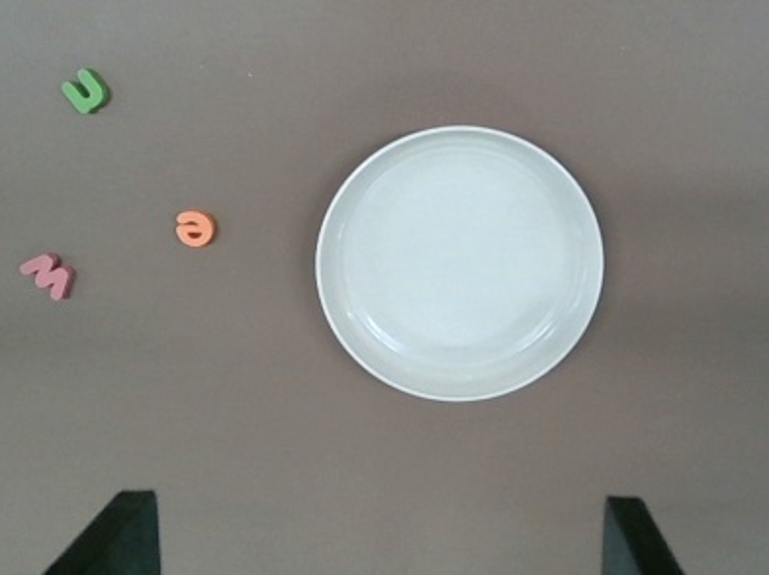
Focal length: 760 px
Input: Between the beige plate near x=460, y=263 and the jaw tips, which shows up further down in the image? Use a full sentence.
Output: In the image, the jaw tips appear further down.
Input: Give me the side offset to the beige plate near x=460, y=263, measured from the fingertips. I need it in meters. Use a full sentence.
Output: I need to move sideways to line up with the beige plate, and the move is 0.031m to the right.
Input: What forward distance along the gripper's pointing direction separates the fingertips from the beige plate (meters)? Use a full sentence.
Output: In the pointing direction, the distance still to close between the jaws and the beige plate is 0.381m.
